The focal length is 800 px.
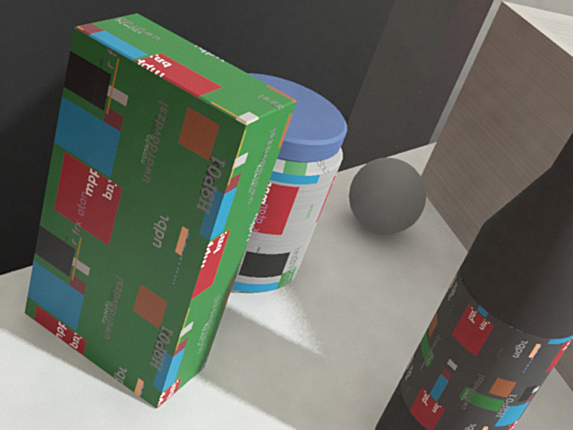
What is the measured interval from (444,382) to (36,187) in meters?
0.653

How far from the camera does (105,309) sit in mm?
398

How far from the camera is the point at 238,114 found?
1.060 feet

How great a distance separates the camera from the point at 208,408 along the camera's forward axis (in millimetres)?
416

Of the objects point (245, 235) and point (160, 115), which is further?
point (245, 235)

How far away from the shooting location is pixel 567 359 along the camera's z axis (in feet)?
1.737

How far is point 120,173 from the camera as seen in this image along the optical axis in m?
0.361

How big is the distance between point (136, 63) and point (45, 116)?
566 mm

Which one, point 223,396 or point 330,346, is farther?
point 330,346

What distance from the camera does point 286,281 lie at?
510 mm

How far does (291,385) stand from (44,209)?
16.5cm

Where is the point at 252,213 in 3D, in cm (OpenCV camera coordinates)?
(-1.6, -0.1, 37.8)

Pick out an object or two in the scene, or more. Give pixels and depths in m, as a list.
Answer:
- ball (387, 195): 0.576 m

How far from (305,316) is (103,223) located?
170 millimetres

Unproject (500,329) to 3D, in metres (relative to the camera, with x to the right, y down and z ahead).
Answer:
(0.094, 0.050, 0.355)

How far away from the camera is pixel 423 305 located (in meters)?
0.553

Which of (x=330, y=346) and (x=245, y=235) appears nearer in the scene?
(x=245, y=235)

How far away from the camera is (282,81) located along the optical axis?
0.503 meters
